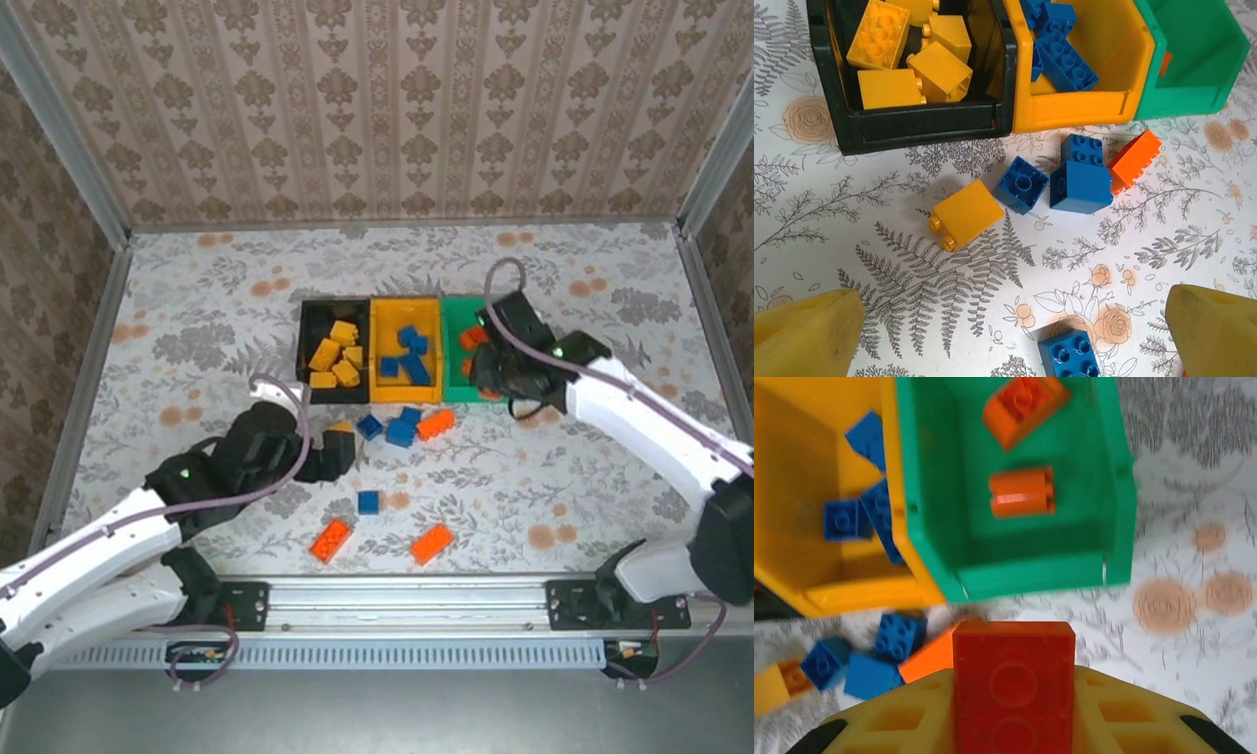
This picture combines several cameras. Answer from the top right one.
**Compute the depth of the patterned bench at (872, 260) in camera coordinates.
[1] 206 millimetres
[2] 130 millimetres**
[1] 206 millimetres

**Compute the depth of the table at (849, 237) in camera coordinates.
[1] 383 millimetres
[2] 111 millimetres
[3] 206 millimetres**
[3] 206 millimetres

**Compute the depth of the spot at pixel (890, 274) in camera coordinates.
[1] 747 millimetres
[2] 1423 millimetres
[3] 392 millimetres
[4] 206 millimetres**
[4] 206 millimetres

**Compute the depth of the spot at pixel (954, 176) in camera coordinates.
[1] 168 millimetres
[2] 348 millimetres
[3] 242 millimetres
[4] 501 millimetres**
[3] 242 millimetres

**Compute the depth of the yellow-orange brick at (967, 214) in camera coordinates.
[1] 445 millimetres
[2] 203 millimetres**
[2] 203 millimetres

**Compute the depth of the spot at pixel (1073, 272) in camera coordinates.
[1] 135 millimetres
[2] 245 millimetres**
[2] 245 millimetres

